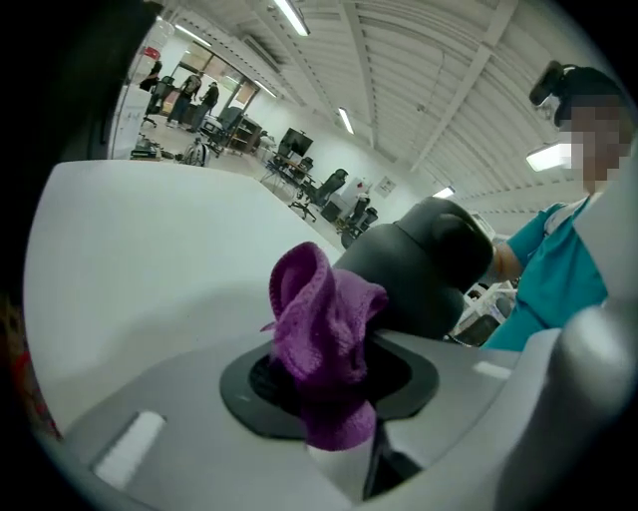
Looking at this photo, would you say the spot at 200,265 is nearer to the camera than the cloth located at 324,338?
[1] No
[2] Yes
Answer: 1
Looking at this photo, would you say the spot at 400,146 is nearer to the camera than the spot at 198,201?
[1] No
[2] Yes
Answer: 1
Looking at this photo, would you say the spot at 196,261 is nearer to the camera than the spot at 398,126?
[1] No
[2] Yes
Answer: 2
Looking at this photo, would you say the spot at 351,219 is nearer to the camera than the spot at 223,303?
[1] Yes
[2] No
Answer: 2
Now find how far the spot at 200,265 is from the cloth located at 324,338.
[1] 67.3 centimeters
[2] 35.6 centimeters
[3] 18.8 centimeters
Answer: 3
